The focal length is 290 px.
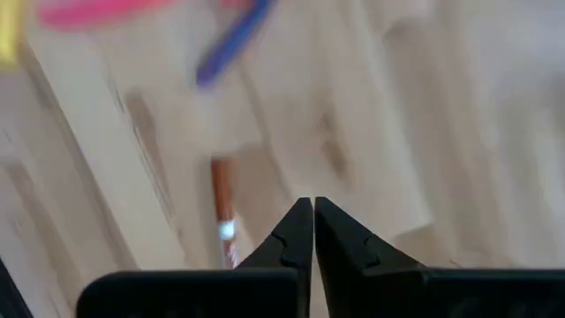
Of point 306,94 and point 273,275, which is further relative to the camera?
point 306,94

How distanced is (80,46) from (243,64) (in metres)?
0.11

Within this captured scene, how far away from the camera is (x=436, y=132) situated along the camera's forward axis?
0.20m

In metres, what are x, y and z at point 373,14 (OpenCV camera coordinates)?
(0.058, -0.098, 0.191)

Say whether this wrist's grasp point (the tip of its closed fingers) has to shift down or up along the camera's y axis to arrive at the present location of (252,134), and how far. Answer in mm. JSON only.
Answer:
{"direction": "up", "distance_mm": 36}

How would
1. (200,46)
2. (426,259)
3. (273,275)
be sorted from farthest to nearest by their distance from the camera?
1. (426,259)
2. (200,46)
3. (273,275)

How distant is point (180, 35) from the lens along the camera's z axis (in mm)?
193

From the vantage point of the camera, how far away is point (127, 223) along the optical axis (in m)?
0.21

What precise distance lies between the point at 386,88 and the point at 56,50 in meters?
0.23

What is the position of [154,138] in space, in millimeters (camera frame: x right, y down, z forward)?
(-96, -15, 203)

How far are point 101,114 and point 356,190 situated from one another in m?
0.19

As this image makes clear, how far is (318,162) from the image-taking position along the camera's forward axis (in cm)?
20.6

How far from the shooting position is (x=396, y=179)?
0.682ft

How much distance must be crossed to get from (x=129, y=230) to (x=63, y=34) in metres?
0.14

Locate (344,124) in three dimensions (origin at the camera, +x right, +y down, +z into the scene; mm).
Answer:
(40, -25, 202)

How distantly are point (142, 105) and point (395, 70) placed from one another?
0.18 m

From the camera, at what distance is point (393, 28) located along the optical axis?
7.57 inches

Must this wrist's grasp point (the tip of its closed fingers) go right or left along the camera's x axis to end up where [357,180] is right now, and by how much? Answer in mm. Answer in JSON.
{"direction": "right", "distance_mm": 39}

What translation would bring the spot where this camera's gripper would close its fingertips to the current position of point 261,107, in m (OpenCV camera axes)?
(-0.029, -0.055, 0.091)

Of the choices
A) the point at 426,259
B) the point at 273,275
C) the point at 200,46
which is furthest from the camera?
the point at 426,259

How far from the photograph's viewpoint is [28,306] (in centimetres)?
22.1

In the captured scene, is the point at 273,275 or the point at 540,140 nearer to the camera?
the point at 273,275

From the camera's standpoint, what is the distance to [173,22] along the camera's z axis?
0.627ft

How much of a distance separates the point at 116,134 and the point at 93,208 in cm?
5.8

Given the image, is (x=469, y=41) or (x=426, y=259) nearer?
(x=469, y=41)

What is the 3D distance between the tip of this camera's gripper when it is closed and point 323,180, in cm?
10.0

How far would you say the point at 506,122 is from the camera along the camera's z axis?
0.20m
